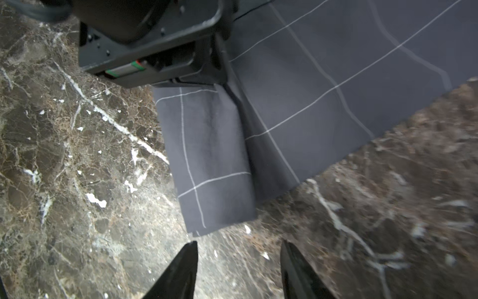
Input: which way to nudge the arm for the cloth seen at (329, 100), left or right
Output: right
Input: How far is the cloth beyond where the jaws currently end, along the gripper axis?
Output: about 125 millimeters
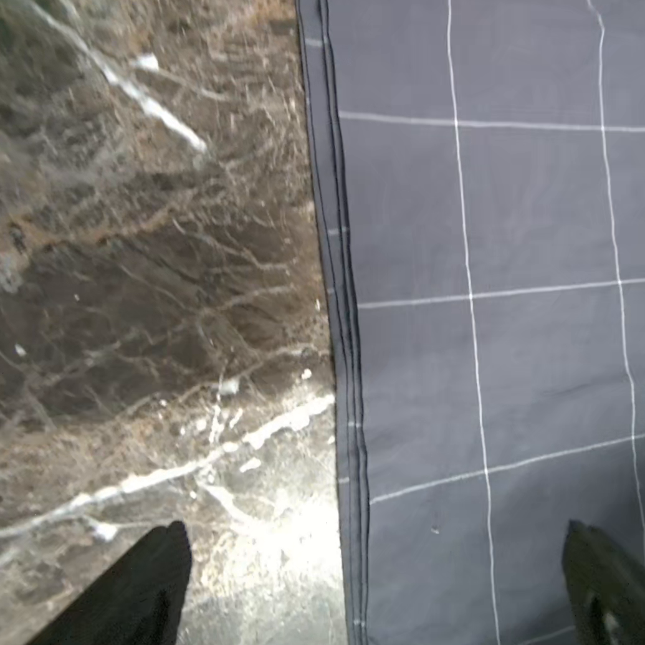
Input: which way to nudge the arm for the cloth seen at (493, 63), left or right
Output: right
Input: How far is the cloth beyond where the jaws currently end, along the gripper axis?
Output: about 199 millimeters
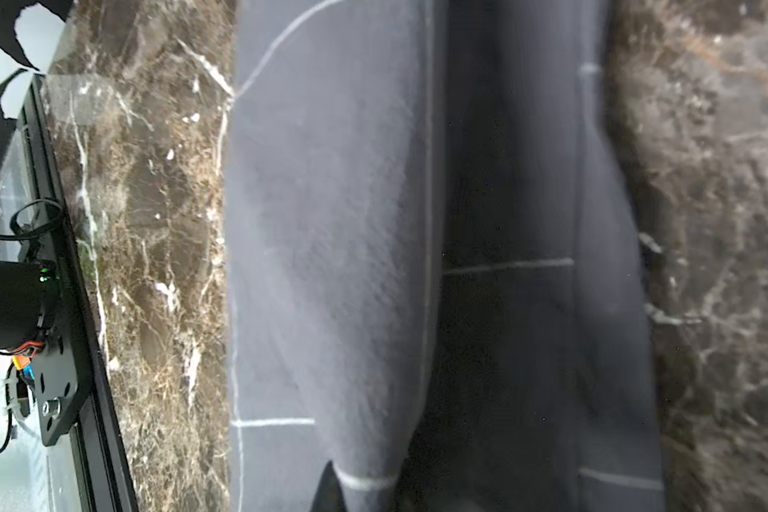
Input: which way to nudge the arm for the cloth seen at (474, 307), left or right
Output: right
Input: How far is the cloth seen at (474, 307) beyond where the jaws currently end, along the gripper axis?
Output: about 33 millimeters
